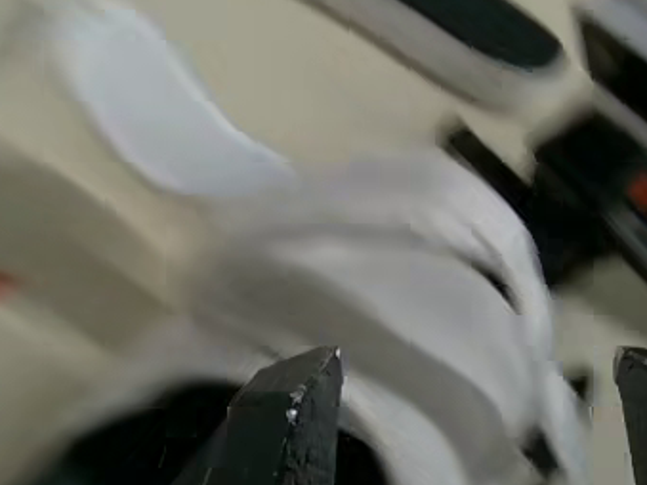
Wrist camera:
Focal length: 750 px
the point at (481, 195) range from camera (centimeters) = 18.4
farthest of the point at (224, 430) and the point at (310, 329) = point at (310, 329)
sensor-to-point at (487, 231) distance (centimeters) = 17.2
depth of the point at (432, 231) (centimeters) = 16.6
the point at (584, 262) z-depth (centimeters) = 27.0
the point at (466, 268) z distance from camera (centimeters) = 16.5
